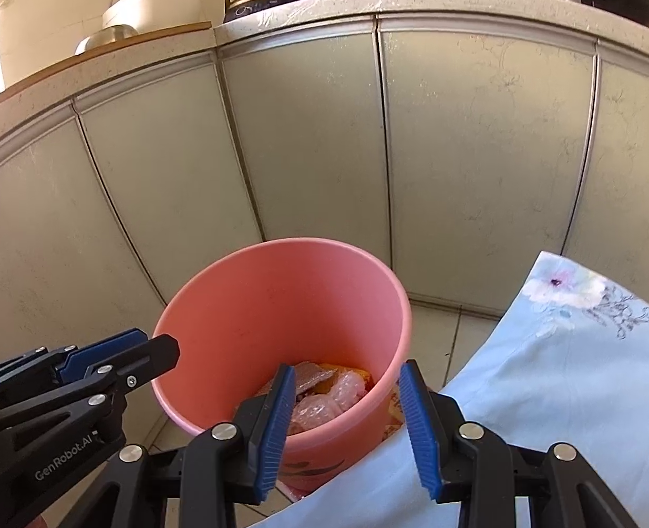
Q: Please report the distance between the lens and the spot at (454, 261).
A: About 70.9 cm
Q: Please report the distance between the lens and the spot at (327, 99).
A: About 59.9 cm
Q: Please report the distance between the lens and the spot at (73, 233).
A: About 42.4 cm
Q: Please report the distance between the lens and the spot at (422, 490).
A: About 14.0 cm
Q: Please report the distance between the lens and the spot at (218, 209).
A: About 75.0 cm
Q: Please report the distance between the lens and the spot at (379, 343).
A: About 31.9 cm
